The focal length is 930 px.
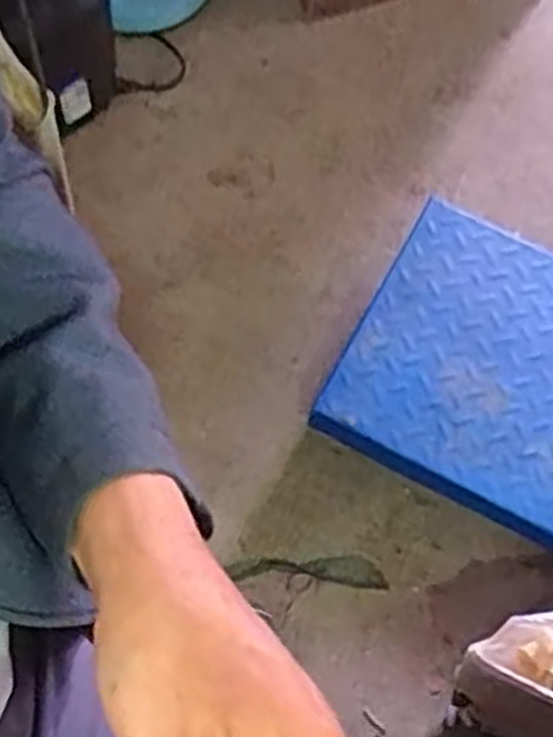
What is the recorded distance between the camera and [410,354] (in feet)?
3.645

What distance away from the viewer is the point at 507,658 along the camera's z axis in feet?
3.052

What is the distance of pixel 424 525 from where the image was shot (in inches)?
43.76

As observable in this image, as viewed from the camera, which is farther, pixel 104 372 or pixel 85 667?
pixel 85 667

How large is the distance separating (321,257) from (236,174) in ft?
0.533

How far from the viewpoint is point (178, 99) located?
52.92 inches

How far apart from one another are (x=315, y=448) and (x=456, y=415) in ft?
0.591

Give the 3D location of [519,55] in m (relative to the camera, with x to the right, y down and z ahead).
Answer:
(0.358, -0.451, 1.472)

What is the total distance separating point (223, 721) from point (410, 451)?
80.3 cm

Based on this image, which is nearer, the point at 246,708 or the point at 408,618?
the point at 246,708

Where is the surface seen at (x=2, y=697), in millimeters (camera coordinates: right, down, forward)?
(-125, 150, 404)

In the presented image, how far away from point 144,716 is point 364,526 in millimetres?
864

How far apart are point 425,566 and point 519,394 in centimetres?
23.2

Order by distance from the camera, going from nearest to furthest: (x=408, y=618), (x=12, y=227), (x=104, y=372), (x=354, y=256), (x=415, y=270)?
1. (x=104, y=372)
2. (x=12, y=227)
3. (x=408, y=618)
4. (x=415, y=270)
5. (x=354, y=256)

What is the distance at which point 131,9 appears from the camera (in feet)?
4.444

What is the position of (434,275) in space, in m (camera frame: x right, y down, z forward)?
(0.192, -0.107, 1.164)

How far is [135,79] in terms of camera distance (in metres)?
1.363

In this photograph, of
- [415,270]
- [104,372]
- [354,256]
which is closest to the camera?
[104,372]

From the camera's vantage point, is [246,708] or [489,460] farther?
[489,460]

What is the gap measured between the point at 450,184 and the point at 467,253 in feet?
0.708

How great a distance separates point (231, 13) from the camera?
4.923 ft

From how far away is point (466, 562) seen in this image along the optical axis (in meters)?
1.091

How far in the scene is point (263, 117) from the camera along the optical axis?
4.426ft
